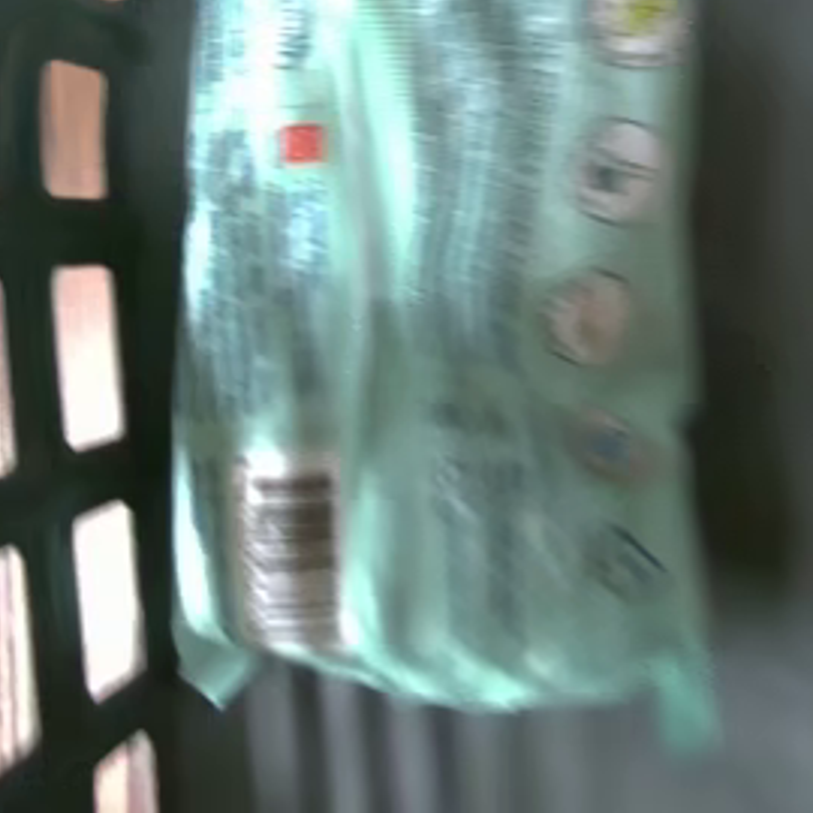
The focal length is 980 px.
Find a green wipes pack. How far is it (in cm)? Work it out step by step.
Position in the image: (441, 359)
Edges: (185, 283), (688, 283)
Span in the image = 688 - 185 = 503 px
Real span ≈ 6.8 cm
Depth = focal length · real span / span in the image = 980 · 6.8 / 503 = 13.2 cm
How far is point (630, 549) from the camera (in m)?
0.128
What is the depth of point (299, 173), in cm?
12.9
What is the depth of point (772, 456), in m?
0.144
